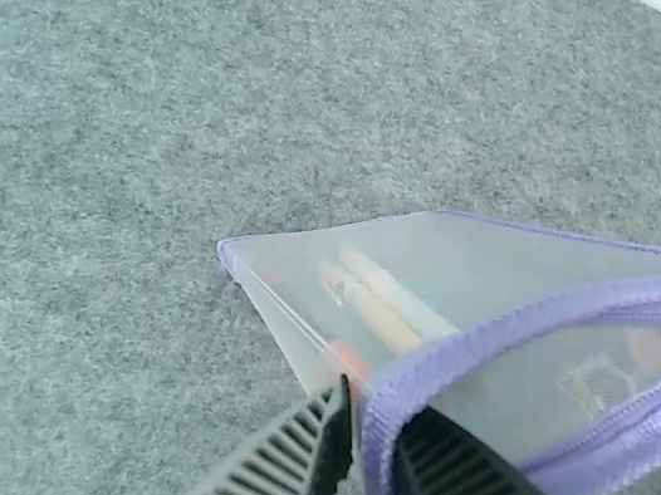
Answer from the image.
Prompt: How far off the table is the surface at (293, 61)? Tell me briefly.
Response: Its height is 0.0 centimetres.

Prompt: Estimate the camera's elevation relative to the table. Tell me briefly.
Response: It's 28.3 centimetres up.

